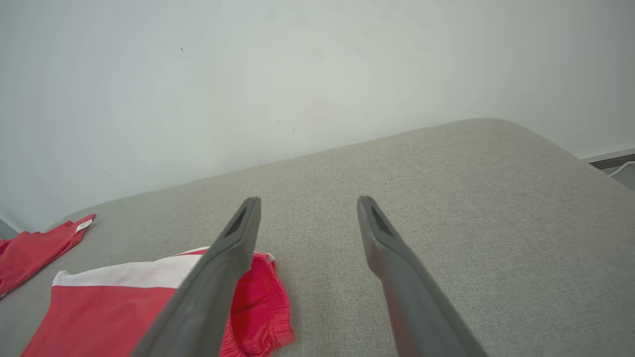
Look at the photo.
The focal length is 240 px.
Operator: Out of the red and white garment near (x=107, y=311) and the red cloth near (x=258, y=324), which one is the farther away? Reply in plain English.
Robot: That's the red and white garment.
